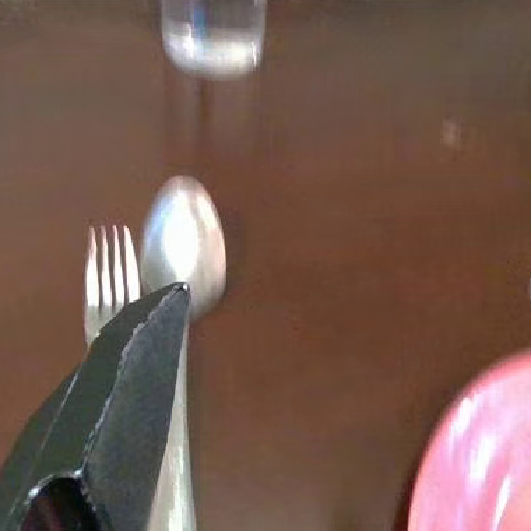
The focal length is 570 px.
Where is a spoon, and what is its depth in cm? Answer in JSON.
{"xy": [183, 242], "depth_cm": 27.2}
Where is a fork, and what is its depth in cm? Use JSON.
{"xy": [112, 266], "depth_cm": 27.4}
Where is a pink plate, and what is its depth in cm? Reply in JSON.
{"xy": [496, 499], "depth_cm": 22.2}
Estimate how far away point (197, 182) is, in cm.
33.5
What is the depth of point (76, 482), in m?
0.06
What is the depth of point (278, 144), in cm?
37.5
